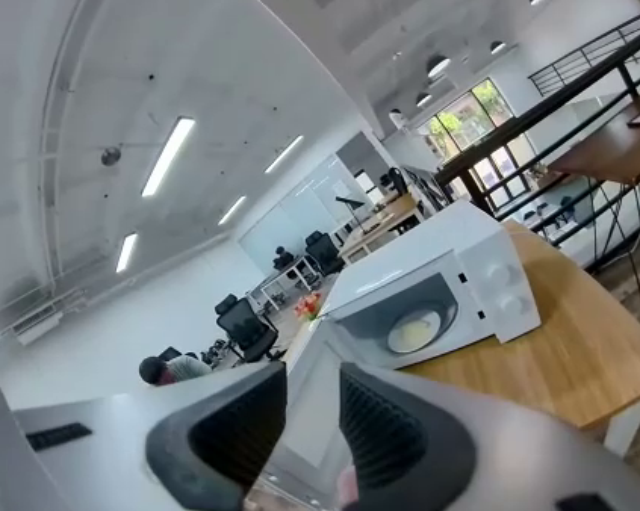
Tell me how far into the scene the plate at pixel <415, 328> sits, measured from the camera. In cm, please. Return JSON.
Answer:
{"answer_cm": 58}
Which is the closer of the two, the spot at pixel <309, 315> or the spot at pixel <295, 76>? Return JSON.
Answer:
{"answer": "spot at pixel <309, 315>"}
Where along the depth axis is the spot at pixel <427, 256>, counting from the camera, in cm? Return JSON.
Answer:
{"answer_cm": 45}
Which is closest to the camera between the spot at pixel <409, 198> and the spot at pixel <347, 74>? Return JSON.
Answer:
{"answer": "spot at pixel <347, 74>"}
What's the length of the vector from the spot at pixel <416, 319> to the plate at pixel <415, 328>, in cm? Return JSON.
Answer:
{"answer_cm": 3}
